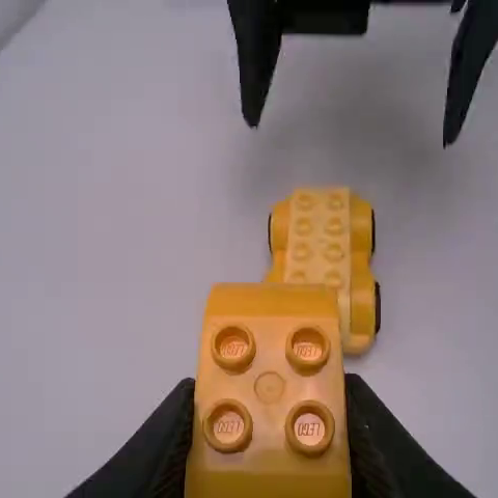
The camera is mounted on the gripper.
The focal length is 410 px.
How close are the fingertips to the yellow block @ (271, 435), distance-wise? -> 1.1 centimetres
